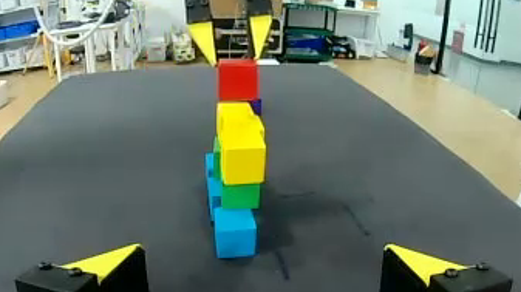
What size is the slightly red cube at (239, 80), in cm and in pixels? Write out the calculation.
Physical span ≈ 3.1 cm
Edges: (219, 82), (257, 79)
Apparent span = sqrt((257 - 219)^2 + (82 - 79)^2) = 38 px
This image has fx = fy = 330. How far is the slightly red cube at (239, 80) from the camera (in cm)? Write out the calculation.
Depth = focal length * physical span / apparent span = 330 * 3.1 / 38 = 26.9 cm
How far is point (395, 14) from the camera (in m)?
4.687
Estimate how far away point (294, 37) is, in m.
3.998
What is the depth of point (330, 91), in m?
0.634
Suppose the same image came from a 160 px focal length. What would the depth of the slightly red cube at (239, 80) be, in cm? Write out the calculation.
Depth = focal length * physical span / apparent span = 160 * 3.1 / 38 = 13.1 cm
